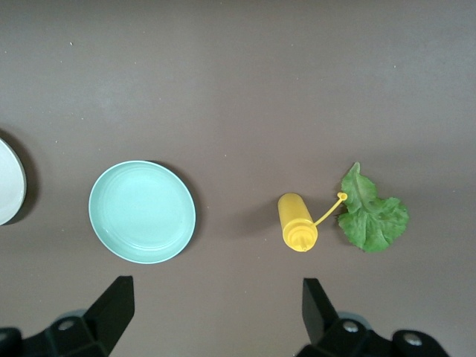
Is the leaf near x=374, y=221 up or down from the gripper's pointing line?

To aim directly at the leaf near x=374, y=221, the end effector must shift, in its own frame, down.

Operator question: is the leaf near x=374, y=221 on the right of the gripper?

yes

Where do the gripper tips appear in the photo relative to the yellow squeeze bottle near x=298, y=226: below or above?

The gripper tips appear below the yellow squeeze bottle near x=298, y=226 in the photo.

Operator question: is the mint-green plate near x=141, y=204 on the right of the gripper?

no

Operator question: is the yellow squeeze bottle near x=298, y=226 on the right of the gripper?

yes

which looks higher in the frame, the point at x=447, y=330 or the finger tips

The finger tips are higher in the frame.

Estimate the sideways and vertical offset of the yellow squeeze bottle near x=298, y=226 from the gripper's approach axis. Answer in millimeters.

The alignment correction needed for the yellow squeeze bottle near x=298, y=226 in the gripper frame is 92 millimeters to the right and 29 millimeters down.

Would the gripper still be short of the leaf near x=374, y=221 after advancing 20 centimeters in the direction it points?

yes

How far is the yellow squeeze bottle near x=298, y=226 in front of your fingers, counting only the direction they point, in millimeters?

Along the gripper's pointing direction, the yellow squeeze bottle near x=298, y=226 lies ahead of the fingertips by 220 millimeters.

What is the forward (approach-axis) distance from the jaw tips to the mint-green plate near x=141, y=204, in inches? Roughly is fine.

In the pointing direction, the distance still to close between the jaws and the mint-green plate near x=141, y=204 is 15 inches.

